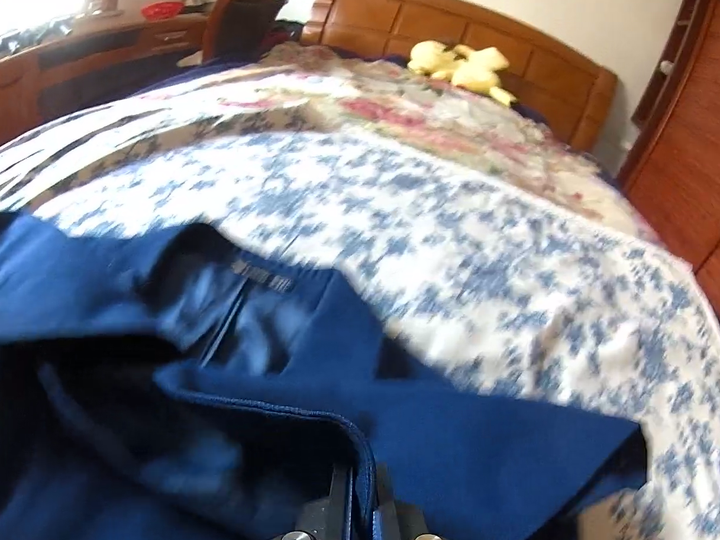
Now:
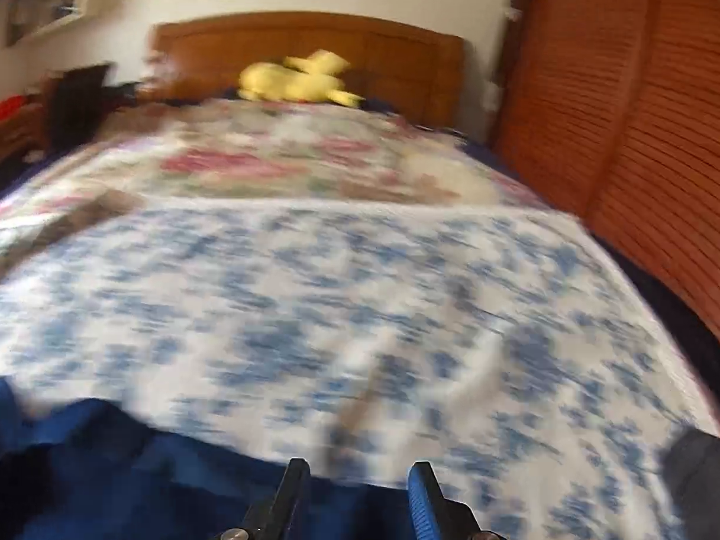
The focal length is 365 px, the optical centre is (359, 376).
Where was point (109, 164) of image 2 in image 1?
[283, 86]
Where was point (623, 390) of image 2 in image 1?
[706, 402]
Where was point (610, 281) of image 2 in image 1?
[706, 324]
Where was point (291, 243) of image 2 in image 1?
[484, 206]
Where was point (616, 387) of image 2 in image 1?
[701, 399]
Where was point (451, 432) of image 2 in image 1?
[604, 378]
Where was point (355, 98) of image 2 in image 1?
[513, 100]
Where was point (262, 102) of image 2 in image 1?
[428, 78]
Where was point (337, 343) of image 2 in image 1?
[531, 291]
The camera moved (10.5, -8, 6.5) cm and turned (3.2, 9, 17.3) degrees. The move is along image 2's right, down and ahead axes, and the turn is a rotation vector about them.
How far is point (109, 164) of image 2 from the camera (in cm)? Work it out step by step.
Same point in image 1: (283, 86)
Lens distortion: too large to triangulate
Depth by eye ≈ 63.7 cm
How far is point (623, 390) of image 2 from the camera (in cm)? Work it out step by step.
Same point in image 1: (706, 402)
Lens distortion: too large to triangulate
Depth by eye ≈ 26.8 cm
